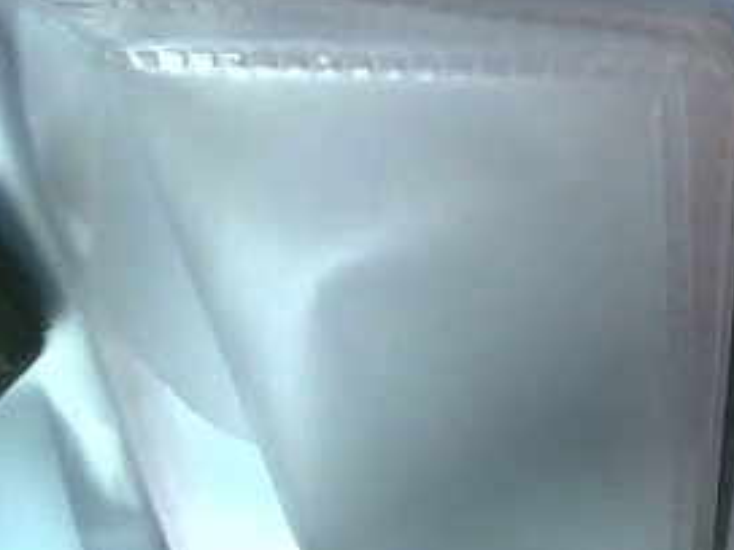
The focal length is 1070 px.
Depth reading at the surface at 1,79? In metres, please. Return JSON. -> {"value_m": 0.085}
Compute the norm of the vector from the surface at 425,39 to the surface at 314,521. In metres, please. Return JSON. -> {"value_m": 0.043}
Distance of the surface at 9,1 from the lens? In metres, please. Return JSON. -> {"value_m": 0.081}
